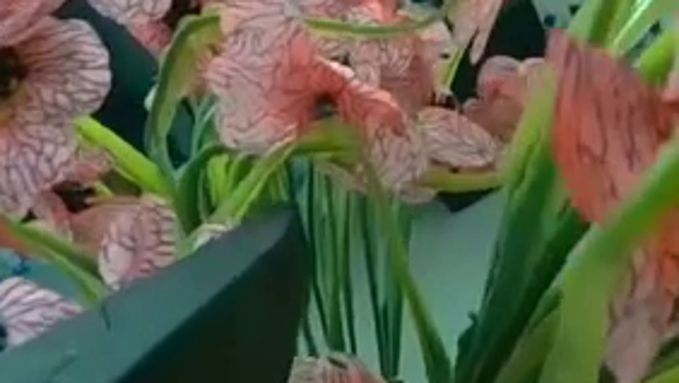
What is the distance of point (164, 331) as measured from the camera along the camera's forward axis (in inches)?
2.96

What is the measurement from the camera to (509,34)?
2.627m

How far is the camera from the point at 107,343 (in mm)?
73

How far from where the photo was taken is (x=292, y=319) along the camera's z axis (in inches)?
4.06

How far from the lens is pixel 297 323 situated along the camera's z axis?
0.104 metres

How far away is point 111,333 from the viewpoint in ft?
0.247

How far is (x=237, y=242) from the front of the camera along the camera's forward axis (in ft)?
0.318

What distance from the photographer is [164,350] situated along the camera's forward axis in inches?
2.88
